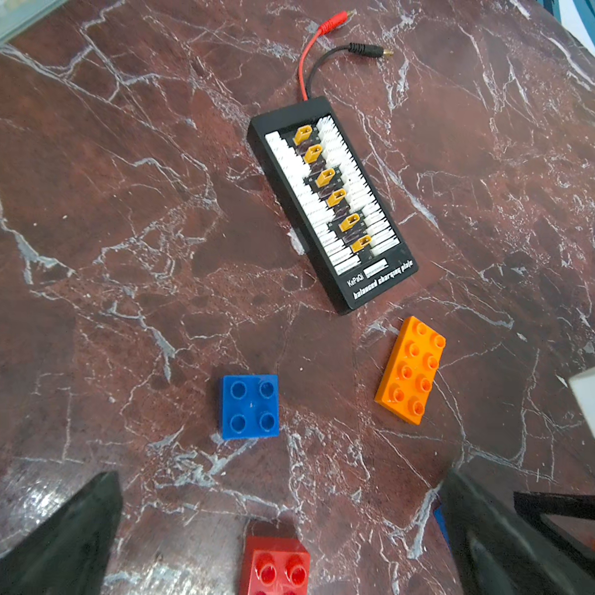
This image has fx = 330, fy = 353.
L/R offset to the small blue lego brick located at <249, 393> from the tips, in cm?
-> Left by 1.6cm
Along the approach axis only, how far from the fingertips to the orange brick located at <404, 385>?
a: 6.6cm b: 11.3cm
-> b
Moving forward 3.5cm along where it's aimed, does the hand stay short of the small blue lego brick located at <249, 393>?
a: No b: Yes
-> b
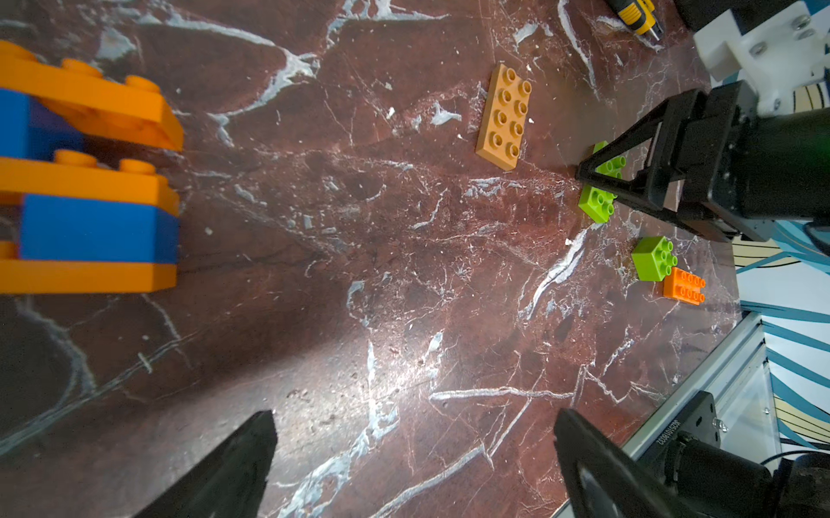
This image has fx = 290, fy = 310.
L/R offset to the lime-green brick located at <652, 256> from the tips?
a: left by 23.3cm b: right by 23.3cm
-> b
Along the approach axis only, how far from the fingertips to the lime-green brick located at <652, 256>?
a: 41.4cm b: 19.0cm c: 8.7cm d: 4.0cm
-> b
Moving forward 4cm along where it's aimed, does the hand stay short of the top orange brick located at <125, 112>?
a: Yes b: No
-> a
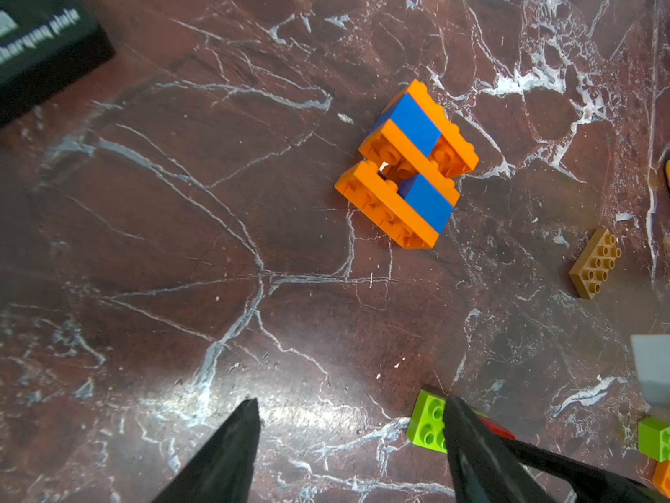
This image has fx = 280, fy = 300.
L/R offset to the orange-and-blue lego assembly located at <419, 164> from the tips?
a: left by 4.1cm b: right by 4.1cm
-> b
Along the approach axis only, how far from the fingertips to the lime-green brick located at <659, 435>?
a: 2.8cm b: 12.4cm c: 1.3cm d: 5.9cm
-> b
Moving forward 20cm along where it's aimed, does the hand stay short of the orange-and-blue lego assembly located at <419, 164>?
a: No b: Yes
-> a
